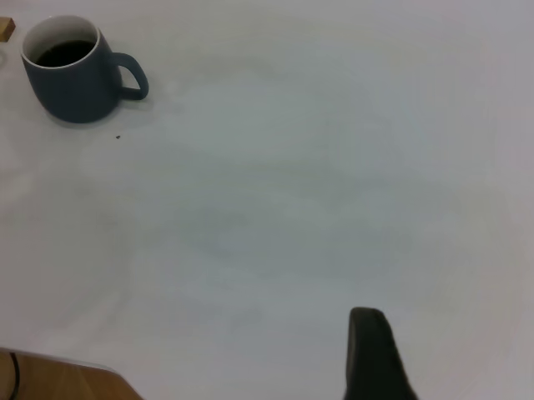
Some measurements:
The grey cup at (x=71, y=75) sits 53 cm from the camera.
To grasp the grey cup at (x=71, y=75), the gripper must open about 10 cm.
